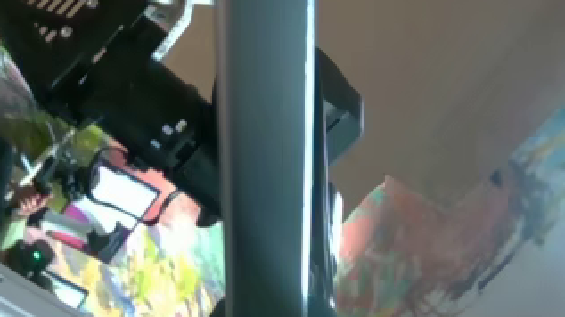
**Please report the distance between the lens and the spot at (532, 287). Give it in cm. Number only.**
275.9

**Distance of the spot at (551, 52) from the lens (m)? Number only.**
0.889

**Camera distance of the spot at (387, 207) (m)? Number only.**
2.751

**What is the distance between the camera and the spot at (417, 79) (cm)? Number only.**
93.6

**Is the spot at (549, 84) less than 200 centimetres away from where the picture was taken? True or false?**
true

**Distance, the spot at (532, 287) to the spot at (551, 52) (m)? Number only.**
2.158

